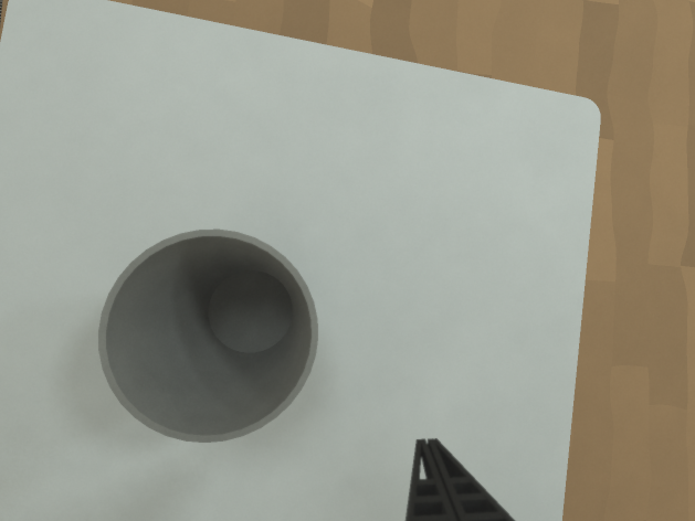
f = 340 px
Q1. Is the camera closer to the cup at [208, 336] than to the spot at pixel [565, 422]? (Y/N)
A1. Y

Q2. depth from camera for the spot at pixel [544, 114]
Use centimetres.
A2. about 27.2 centimetres

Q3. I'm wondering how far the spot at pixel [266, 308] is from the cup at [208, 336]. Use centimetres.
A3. about 4.1 centimetres

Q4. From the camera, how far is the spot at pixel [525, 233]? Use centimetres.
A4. about 26.6 centimetres

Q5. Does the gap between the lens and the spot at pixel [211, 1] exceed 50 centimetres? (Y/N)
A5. N

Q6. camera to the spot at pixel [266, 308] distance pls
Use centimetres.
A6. about 23.9 centimetres

